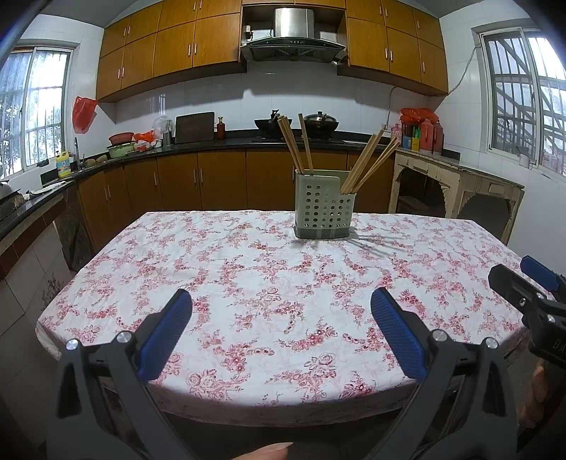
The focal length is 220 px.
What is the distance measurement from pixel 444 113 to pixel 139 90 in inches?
125.85

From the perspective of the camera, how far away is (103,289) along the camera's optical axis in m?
0.29

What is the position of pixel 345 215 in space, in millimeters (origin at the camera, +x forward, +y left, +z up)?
(472, -140, 35)

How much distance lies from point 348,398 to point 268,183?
154.9 centimetres

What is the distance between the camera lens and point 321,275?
0.37m

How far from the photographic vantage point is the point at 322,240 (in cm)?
47.9

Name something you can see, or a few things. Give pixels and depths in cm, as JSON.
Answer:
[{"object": "table", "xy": [248, 301], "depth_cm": 30.9}, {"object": "perforated pale-green utensil holder", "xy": [324, 212], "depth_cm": 46.1}]

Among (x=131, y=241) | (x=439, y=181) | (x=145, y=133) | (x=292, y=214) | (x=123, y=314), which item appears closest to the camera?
(x=123, y=314)

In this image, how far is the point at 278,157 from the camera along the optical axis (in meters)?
1.53

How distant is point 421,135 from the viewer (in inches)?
64.45

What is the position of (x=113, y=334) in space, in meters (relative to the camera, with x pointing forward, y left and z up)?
(0.214, 0.241, -0.147)

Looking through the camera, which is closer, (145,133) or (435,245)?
(435,245)

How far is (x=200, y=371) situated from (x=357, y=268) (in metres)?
0.31

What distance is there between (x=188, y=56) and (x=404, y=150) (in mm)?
1917

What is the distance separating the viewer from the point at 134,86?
1379 mm

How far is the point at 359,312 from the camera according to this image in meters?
0.29

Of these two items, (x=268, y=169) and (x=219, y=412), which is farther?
(x=268, y=169)

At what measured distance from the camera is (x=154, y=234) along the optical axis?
1.604ft
